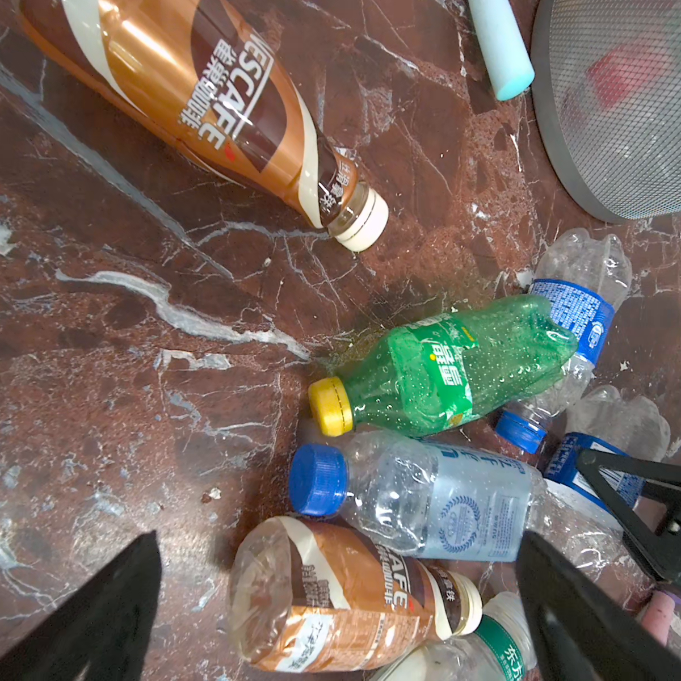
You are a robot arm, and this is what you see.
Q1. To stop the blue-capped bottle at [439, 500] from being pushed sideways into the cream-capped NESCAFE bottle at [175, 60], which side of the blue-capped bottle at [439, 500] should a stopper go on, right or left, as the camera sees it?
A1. Left

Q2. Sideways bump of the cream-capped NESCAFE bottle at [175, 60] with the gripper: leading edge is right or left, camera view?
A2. Left

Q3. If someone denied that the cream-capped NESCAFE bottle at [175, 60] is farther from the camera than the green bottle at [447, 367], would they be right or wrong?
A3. Right

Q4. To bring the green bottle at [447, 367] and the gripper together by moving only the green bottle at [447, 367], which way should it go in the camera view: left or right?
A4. Left

